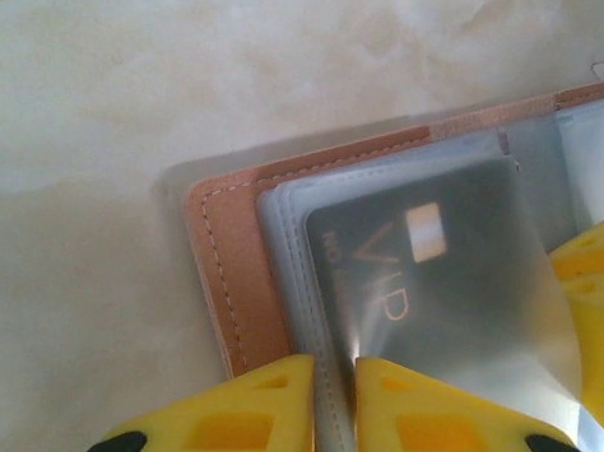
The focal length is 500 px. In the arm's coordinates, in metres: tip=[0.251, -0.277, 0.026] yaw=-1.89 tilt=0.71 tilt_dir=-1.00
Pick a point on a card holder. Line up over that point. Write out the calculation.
Card holder: pixel (231, 271)
Going straight down, the gripper lands at: (328, 379)
Gap right in the image ≈ -0.017 m
Gap up in the image ≈ 0.021 m
Image right, in the arm's axes = (cos(yaw), sin(yaw)) = (cos(-1.89), sin(-1.89)) = (-0.314, -0.949)
Image up, in the arm's axes = (-sin(yaw), cos(yaw)) = (0.949, -0.314)
Move = gap right × image right + gap up × image up = -0.017 × (-0.314, -0.949) + 0.021 × (0.949, -0.314) = (0.025, 0.010) m
Goal = tip + move = (0.251, -0.277) + (0.025, 0.010) = (0.276, -0.267) m
Length of the move = √(0.025² + 0.010²) = 0.027 m
Lined up before the move (within 0.02 m)? 0.027 ≥ 0.02, so no
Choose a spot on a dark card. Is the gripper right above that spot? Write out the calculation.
Dark card: pixel (441, 285)
Going straight down, the gripper lands at: (328, 379)
Gap right in the image ≈ 0.024 m
Gap up in the image ≈ 0.017 m
Image right, in the arm's axes = (cos(yaw), sin(yaw)) = (cos(-1.89), sin(-1.89)) = (-0.314, -0.949)
Image up, in the arm's axes = (-sin(yaw), cos(yaw)) = (0.949, -0.314)
Move = gap right × image right + gap up × image up = 0.024 × (-0.314, -0.949) + 0.017 × (0.949, -0.314) = (0.009, -0.028) m
Goal = tip + move = (0.251, -0.277) + (0.009, -0.028) = (0.260, -0.305) m
Length of the move = √(0.009² + (-0.028)²) = 0.029 m
Lined up (within 0.02 m)? 0.029 ≥ 0.02, so no
